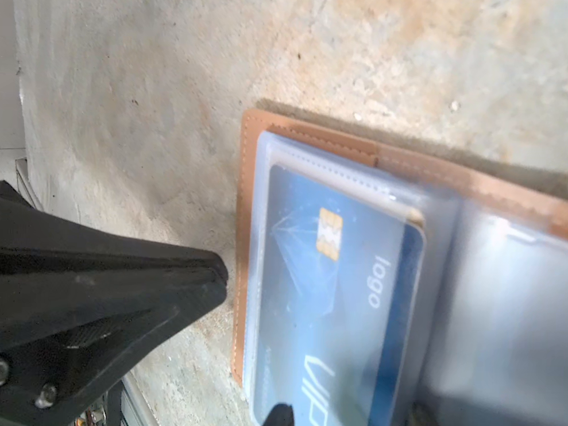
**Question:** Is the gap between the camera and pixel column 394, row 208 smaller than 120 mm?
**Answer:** Yep

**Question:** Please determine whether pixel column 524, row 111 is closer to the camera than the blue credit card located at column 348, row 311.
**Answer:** Yep

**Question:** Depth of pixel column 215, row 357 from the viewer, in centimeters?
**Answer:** ~19.1 cm

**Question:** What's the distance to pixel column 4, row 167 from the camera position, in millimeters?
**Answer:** ~594 mm

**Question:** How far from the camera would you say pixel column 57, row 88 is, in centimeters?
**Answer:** ~36.2 cm

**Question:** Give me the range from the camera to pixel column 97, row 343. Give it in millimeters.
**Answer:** ~141 mm

